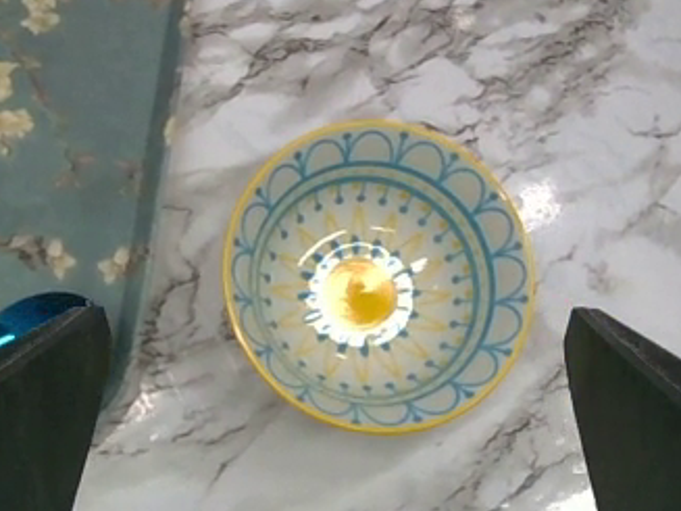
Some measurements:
Which lies at a shorter distance from the camera: the spot at pixel (636, 274) or the spot at pixel (469, 357)?
=> The spot at pixel (469, 357), by the look of it.
Which lies at a shorter distance from the camera: the spot at pixel (330, 457) or the spot at pixel (444, 42)?
=> The spot at pixel (330, 457), by the look of it.
Which lies at a shorter distance from the camera: the spot at pixel (527, 228) or the spot at pixel (315, 144)?
=> The spot at pixel (315, 144), by the look of it.
Say the depth of the spot at pixel (86, 178). No need to be exact.
=> About 0.35 m from the camera.
